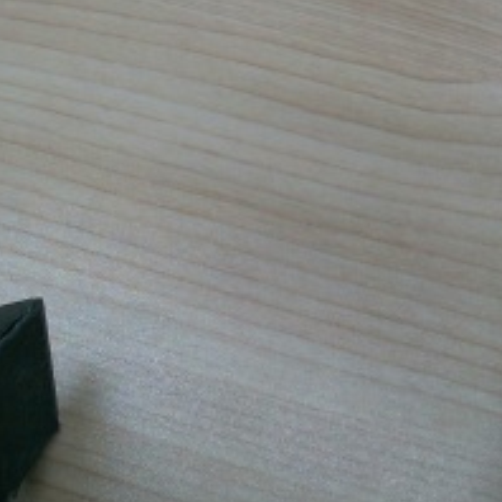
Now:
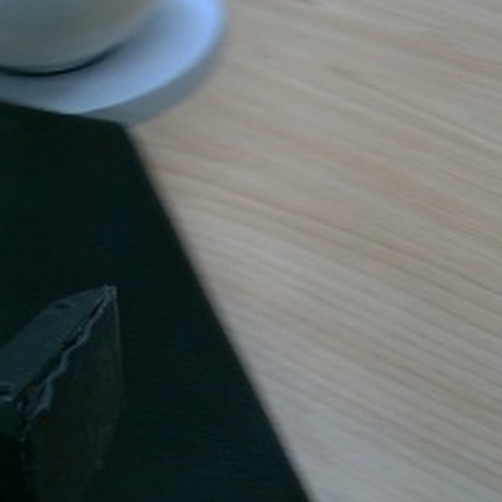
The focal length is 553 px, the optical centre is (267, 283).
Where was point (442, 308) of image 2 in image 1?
[264, 96]
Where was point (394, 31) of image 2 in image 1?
out of view
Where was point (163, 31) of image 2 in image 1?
out of view
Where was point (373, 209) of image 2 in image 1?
out of view
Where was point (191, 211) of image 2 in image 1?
out of view
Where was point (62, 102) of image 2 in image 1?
out of view
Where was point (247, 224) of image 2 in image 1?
out of view
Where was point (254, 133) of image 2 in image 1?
out of view
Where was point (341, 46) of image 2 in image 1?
out of view
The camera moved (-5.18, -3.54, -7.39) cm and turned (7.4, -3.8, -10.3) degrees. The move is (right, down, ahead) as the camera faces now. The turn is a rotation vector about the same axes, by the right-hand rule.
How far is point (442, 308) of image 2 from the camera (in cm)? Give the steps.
Match in image 1: (264, 96)
Lens distortion: small
With the camera's turn undone = (264, 96) rotated by (-7.4, 3.8, 10.3) degrees = (326, 177)
Shift in y = 177 − 308 = -131 px
Pixels from centre = 177 − 283 = -106 px
Depth = (focal length × move down − pixels from centre × move ahead) ÷ shift = (553 × (-3.54) − (-106) × (-7.39)) ÷ (-131) = (-1957.62 − 783.34) ÷ (-131) = -2740.96 ÷ (-131) = 20.9 cm
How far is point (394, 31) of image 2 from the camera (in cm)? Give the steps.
Match in image 1: out of view, so can't triangulate
Depth ≈ 31.3 cm
